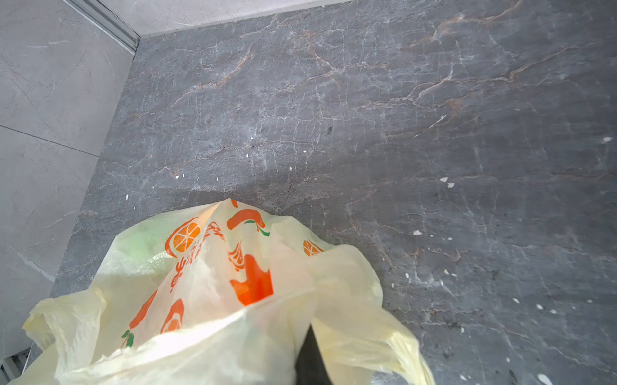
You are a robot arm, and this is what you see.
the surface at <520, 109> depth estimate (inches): 7.6
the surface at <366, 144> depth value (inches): 9.5
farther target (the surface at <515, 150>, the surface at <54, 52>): surface at <54, 52>
